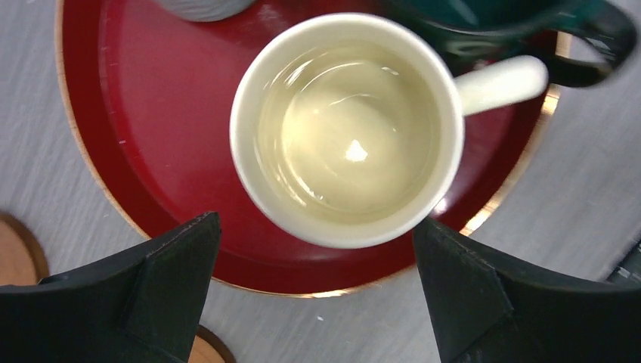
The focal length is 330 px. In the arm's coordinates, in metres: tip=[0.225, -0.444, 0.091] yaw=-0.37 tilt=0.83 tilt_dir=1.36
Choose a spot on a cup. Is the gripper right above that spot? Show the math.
Cup: pixel (510, 81)
Going straight down, the gripper lands at: (314, 222)
Offset right in the image ≈ 0.081 m
Offset up in the image ≈ 0.059 m
Image right, in the arm's axes = (cos(yaw), sin(yaw)) = (cos(-0.37), sin(-0.37)) = (0.932, -0.362)
Image up, in the arm's axes = (-sin(yaw), cos(yaw)) = (0.362, 0.932)
Move = offset right * image right + offset up * image up = 0.081 * (0.932, -0.362) + 0.059 * (0.362, 0.932) = (0.097, 0.026) m
Target = tip + move = (0.225, -0.444) + (0.097, 0.026) = (0.322, -0.418) m
Distance to move = sqrt(0.097^2 + 0.026^2) = 0.100 m
Lined up (within 0.02 m)? 0.100 >= 0.02, so no
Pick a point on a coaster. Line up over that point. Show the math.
Coaster: pixel (23, 261)
Going straight down, the gripper lands at: (314, 222)
Offset right in the image ≈ -0.254 m
Offset up in the image ≈ -0.049 m
Image right, in the arm's axes = (cos(yaw), sin(yaw)) = (cos(-0.37), sin(-0.37)) = (0.932, -0.362)
Image up, in the arm's axes = (-sin(yaw), cos(yaw)) = (0.362, 0.932)
Move = offset right * image right + offset up * image up = -0.254 * (0.932, -0.362) + (-0.049) * (0.362, 0.932) = (-0.254, 0.046) m
Target = tip + move = (0.225, -0.444) + (-0.254, 0.046) = (-0.029, -0.398) m
Distance to move = sqrt((-0.254)^2 + 0.046^2) = 0.258 m
Lined up already (within 0.02 m)? 0.258 >= 0.02, so no
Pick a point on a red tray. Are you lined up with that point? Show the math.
Red tray: pixel (152, 67)
Going straight down, the gripper lands at: (314, 222)
Offset right in the image ≈ -0.130 m
Offset up in the image ≈ 0.097 m
Image right, in the arm's axes = (cos(yaw), sin(yaw)) = (cos(-0.37), sin(-0.37)) = (0.932, -0.362)
Image up, in the arm's axes = (-sin(yaw), cos(yaw)) = (0.362, 0.932)
Move = offset right * image right + offset up * image up = -0.130 * (0.932, -0.362) + 0.097 * (0.362, 0.932) = (-0.086, 0.137) m
Target = tip + move = (0.225, -0.444) + (-0.086, 0.137) = (0.139, -0.307) m
Distance to move = sqrt((-0.086)^2 + 0.137^2) = 0.162 m
Lined up (within 0.02 m)? 0.162 >= 0.02, so no
